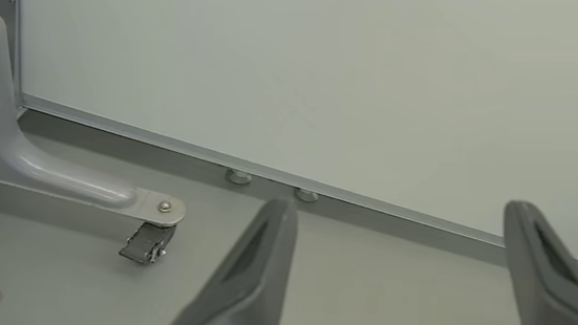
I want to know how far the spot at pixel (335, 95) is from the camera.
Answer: approximately 65.4 centimetres
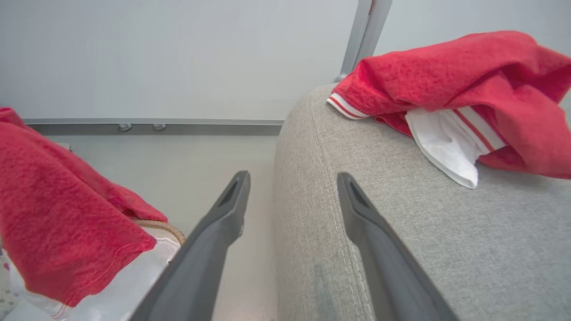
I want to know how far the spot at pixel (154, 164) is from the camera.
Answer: approximately 62.8 centimetres
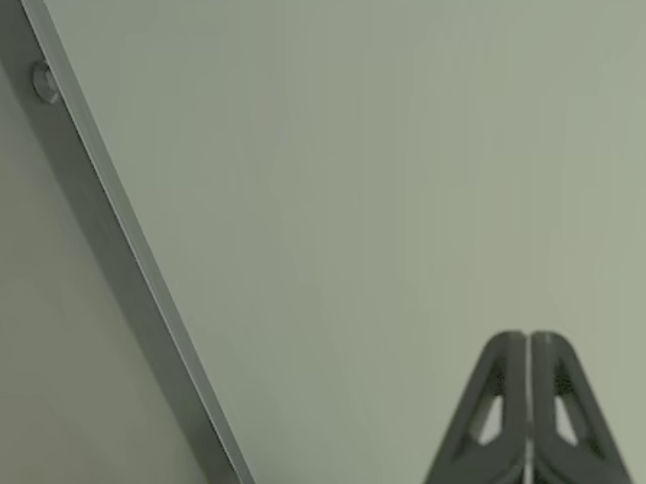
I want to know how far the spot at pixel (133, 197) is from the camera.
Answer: approximately 73.5 centimetres
